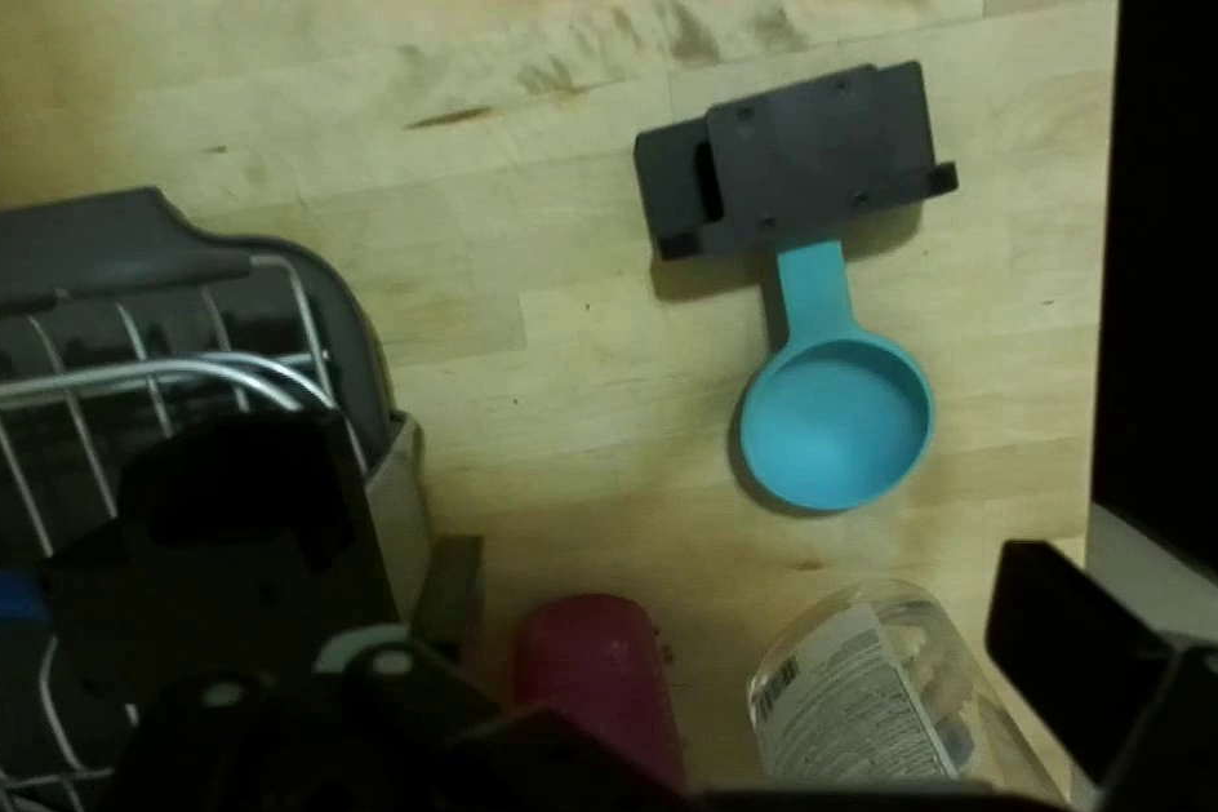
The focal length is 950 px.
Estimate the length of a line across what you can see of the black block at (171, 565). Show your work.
Actual size ≈ 9.3 cm
Opposite edges: (48, 596), (370, 516)
Size in the image = √((370 − 48)² + (596 − 516)²) = 332 px
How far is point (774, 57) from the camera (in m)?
0.34
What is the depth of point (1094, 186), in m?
0.36
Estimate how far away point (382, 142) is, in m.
0.35
